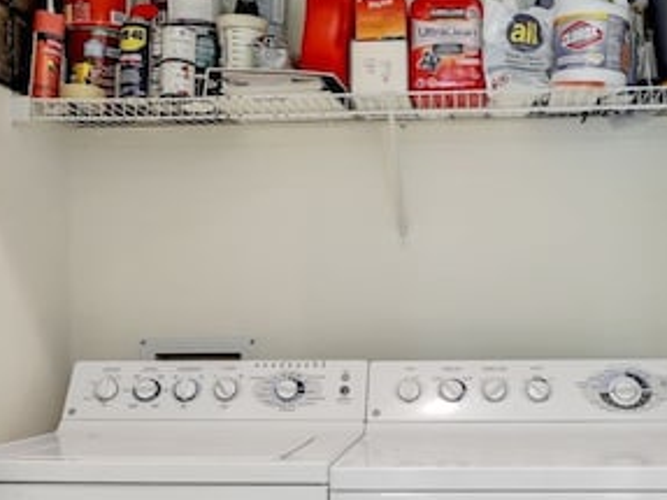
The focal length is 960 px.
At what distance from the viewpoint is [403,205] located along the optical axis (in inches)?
95.9

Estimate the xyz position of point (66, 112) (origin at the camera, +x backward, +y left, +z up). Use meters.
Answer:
(-2.32, 0.61, 0.31)

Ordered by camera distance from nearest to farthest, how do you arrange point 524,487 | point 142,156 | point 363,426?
point 524,487, point 363,426, point 142,156

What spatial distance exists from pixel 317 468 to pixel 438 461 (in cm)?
22

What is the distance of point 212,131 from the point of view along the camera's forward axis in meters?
2.55

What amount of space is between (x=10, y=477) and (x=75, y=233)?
98 centimetres

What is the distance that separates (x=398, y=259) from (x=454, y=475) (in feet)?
3.02

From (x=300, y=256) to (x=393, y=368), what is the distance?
0.42 metres

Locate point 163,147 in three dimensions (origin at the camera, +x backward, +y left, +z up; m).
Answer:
(-2.57, 0.43, 0.26)

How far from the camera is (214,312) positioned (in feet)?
8.20

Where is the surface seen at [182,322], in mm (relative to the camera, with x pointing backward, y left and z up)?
(-2509, 387, -190)

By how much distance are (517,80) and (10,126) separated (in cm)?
115

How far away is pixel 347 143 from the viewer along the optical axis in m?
2.48

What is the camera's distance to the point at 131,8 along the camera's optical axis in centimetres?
248

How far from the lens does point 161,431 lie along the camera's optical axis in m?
2.18

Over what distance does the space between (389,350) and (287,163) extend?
54cm

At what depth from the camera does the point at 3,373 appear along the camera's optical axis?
7.18 ft

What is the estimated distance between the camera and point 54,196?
8.22 feet

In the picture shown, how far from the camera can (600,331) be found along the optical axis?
2342mm

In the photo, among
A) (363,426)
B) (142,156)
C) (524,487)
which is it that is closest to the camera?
(524,487)

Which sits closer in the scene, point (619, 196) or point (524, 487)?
point (524, 487)

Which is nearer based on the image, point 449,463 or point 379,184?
point 449,463

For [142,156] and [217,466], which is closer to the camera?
[217,466]
